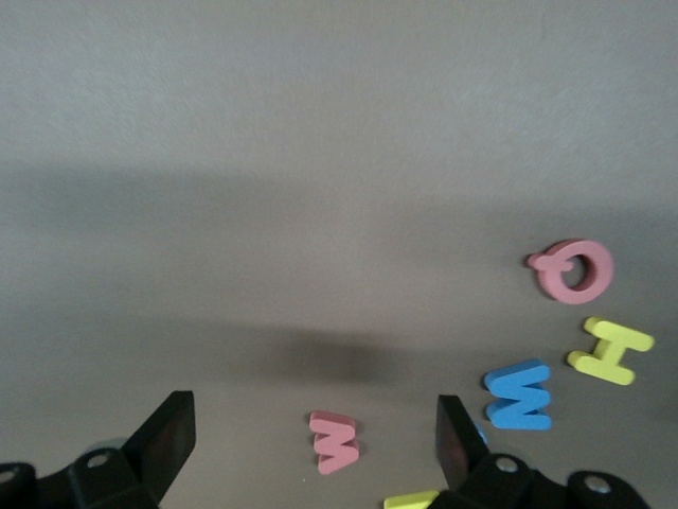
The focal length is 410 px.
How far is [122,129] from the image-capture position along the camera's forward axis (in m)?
0.195

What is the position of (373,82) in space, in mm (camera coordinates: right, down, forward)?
(14, -81, 188)

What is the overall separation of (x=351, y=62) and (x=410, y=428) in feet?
0.634

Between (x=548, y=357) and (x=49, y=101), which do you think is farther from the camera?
(x=548, y=357)

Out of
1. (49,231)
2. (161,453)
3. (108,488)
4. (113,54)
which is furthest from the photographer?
(49,231)

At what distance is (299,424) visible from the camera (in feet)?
0.757

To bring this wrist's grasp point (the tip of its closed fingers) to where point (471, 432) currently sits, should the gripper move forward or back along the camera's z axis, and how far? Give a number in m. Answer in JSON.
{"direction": "back", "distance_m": 0.043}

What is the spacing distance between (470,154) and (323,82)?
0.077 metres

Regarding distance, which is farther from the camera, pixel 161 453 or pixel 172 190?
pixel 172 190

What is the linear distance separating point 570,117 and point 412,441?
187mm

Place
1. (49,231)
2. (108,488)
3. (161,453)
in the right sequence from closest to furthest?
(108,488) → (161,453) → (49,231)

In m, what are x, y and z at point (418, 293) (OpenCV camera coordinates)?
(0.039, 0.018, 0.211)

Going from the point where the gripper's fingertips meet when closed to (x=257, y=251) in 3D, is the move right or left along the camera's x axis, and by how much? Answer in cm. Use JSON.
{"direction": "left", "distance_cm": 3.2}

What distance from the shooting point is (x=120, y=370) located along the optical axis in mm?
225

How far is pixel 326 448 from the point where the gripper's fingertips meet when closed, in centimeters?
7.8

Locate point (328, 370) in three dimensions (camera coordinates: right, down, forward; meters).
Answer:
(-0.007, 0.060, 0.223)

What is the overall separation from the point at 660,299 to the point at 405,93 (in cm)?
16.7

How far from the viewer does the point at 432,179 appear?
198 mm

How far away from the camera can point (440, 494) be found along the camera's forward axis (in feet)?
0.284

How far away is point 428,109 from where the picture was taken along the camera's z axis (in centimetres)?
19.0

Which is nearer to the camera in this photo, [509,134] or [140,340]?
[509,134]

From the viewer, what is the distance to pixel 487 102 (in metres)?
0.189

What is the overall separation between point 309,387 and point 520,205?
145mm

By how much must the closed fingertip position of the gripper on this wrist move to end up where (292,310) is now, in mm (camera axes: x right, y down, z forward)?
(-15, -36, 51)

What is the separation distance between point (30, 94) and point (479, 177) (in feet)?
0.710

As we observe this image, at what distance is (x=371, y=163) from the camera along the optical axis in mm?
197

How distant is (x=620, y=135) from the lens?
191 millimetres
